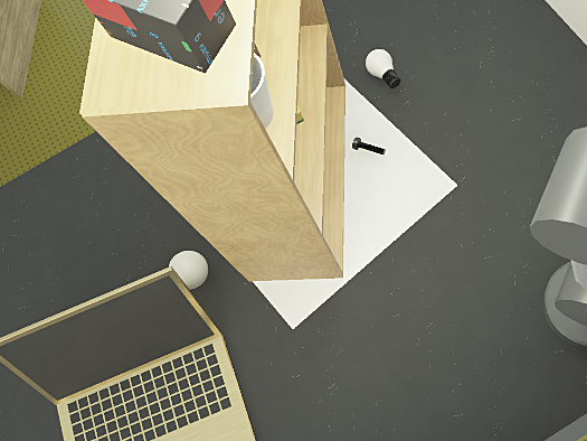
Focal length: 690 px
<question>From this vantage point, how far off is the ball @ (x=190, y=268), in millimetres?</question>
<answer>1175 mm</answer>
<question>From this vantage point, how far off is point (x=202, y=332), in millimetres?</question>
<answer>1157 mm</answer>
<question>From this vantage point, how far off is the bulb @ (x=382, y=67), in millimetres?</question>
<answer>1260 mm</answer>
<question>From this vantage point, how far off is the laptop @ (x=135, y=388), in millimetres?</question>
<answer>1172 mm</answer>
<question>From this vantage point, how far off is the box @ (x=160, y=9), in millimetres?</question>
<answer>622 mm</answer>
